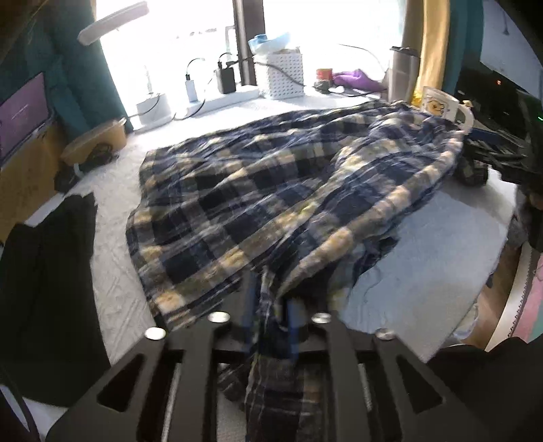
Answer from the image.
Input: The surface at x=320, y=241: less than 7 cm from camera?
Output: Nope
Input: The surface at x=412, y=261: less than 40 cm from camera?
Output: Yep
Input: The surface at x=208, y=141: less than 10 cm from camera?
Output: Nope
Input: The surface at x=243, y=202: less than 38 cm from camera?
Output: Yep
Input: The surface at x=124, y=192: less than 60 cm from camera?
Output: Yep
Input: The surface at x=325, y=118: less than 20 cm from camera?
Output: Nope
